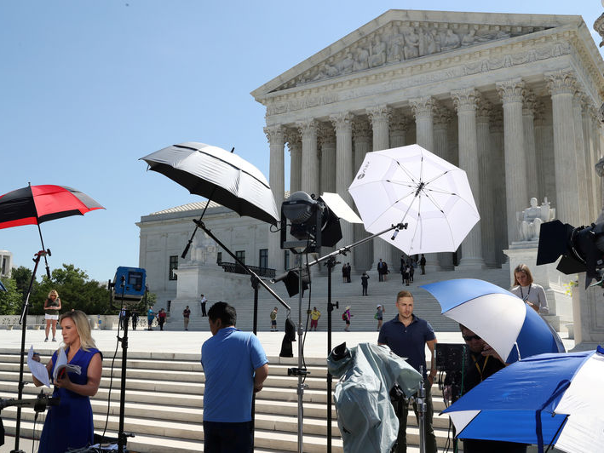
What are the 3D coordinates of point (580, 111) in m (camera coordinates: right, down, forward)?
(17.05, -7.01, 36.51)

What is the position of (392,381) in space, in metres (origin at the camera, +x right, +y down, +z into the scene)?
(0.79, 1.36, 5.19)

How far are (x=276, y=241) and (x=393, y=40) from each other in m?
16.5

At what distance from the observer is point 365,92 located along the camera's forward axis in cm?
4197

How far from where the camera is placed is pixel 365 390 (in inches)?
192

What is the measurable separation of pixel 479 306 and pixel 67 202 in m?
5.48

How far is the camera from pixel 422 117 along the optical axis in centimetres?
3944

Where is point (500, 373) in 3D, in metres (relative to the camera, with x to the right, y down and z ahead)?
(0.81, 0.60, 2.44)

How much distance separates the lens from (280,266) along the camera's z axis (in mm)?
43614

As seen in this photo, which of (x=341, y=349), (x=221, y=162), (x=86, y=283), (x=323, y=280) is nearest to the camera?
(x=341, y=349)

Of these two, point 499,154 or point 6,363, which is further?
point 499,154

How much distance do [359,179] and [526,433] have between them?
5858mm

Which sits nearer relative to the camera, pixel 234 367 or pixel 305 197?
pixel 234 367

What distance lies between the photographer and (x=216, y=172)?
5.95m

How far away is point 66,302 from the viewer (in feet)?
158

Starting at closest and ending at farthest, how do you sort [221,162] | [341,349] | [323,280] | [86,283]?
[341,349], [221,162], [323,280], [86,283]

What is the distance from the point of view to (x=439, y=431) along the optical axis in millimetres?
7929

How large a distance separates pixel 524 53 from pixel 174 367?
32441 millimetres

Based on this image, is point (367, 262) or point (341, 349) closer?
point (341, 349)

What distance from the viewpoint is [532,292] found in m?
7.96

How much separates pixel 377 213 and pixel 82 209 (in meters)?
3.94

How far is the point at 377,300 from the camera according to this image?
31.7m

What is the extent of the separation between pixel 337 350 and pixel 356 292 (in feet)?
100
